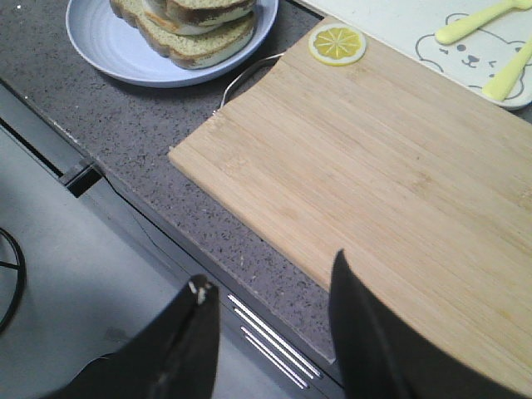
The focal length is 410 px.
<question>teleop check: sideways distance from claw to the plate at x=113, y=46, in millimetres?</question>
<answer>left 169</answer>
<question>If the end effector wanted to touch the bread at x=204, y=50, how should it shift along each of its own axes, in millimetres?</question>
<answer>left 66; up 57; forward 343</answer>
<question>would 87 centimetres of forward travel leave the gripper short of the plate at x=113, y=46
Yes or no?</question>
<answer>no</answer>
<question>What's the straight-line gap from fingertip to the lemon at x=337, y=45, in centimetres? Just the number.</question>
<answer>35.8</answer>
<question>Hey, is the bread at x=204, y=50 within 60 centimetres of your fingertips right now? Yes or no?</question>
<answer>yes</answer>
